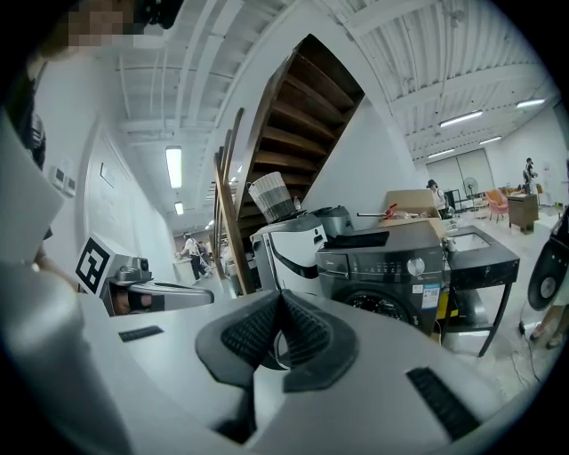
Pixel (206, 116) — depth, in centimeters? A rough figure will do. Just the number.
126
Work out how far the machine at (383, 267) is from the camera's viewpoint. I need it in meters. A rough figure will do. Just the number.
0.46
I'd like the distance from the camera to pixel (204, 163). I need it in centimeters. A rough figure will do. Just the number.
211
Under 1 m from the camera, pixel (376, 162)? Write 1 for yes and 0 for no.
0
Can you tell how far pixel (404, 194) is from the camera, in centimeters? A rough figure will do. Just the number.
132
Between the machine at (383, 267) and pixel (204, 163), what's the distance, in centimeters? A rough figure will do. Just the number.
281
